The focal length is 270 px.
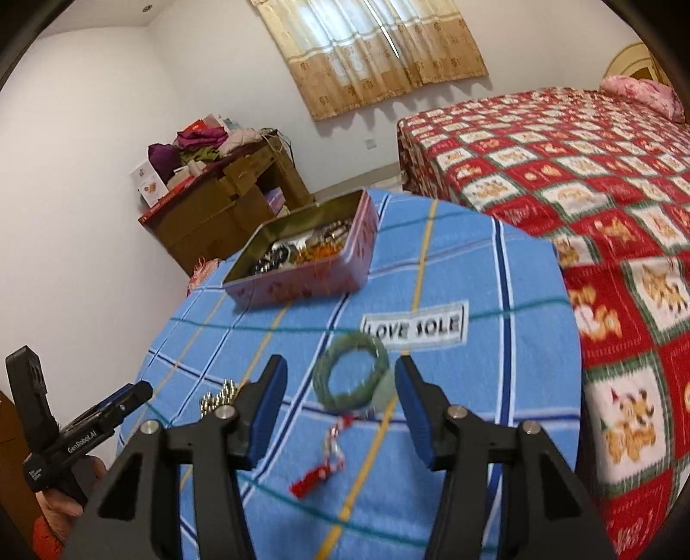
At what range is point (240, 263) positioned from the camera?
1.244 feet

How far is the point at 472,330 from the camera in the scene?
0.170 meters

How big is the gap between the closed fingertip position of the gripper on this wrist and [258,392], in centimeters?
5.1

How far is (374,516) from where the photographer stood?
0.357ft

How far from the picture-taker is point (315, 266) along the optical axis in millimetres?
264

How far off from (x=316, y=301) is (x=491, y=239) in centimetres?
19.2

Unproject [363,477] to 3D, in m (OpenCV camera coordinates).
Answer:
(0.017, 0.113, 0.134)

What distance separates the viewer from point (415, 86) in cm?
148.5

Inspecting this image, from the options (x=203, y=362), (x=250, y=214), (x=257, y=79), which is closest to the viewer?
(x=203, y=362)

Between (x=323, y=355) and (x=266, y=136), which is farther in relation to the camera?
(x=266, y=136)

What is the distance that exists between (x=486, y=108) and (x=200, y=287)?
1.147m

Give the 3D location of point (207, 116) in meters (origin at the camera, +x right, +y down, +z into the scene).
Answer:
(-0.965, -1.320, 1.463)

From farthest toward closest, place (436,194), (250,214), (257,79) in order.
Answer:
(257,79) → (250,214) → (436,194)

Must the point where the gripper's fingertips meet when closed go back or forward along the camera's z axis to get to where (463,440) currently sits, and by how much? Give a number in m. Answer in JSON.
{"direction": "back", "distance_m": 0.069}

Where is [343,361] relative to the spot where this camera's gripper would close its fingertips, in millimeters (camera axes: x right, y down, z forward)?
(5, 20, 90)

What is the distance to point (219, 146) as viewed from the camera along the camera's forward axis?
1348mm

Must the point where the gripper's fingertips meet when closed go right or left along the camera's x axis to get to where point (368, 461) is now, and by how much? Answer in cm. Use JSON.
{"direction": "right", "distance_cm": 1.9}

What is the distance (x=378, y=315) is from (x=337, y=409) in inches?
3.68

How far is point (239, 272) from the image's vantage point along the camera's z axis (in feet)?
1.226

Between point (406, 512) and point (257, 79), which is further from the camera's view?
point (257, 79)

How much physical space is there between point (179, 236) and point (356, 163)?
1540mm

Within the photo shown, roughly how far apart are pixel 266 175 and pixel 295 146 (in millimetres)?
476

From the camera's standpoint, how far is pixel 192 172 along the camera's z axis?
1.155 m

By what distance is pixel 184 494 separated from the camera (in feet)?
0.533

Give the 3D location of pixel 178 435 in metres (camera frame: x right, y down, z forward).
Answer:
(-0.052, 0.047, 0.067)

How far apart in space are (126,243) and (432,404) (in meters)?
1.539

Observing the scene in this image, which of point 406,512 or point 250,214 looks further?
point 250,214
